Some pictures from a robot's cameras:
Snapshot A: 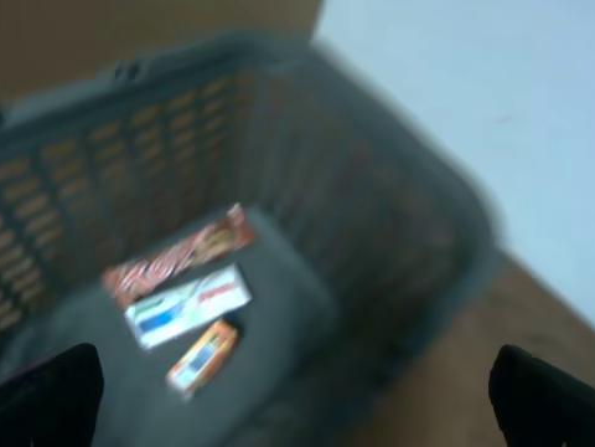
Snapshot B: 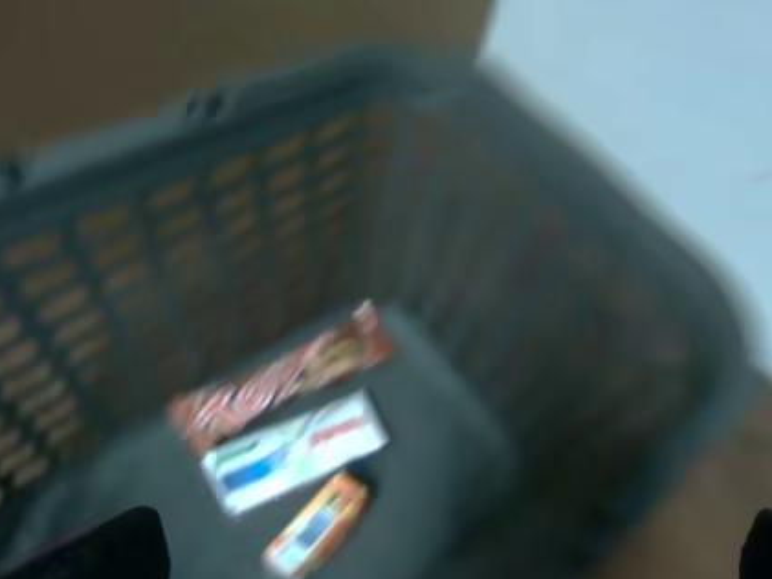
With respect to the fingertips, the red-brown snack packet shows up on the left side of the frame.
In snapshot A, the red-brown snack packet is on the left.
